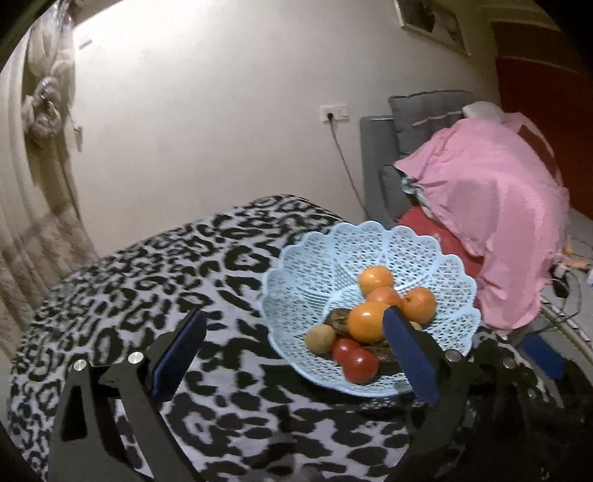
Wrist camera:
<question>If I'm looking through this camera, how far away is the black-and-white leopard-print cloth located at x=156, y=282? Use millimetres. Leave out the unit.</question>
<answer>323</answer>
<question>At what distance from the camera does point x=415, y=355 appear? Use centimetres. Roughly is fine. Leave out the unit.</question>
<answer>7</answer>
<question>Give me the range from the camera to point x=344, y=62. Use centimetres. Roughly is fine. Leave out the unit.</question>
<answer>99</answer>
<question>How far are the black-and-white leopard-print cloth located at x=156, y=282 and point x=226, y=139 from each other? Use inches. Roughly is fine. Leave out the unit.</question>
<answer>36</answer>
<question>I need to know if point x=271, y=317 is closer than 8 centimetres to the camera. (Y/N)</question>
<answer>N</answer>
